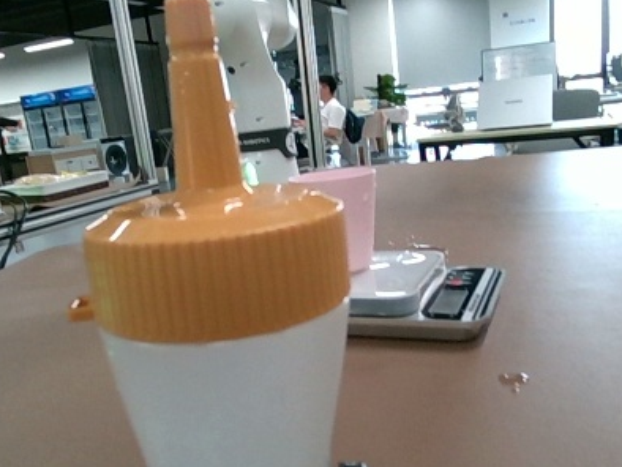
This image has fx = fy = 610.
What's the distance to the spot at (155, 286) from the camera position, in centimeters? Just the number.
9.9
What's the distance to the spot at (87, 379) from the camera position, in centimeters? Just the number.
45.7
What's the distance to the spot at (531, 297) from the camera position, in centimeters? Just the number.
53.4
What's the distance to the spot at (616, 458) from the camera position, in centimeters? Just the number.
29.2
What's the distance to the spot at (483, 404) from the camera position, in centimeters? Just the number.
35.8
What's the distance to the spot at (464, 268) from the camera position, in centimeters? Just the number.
56.7
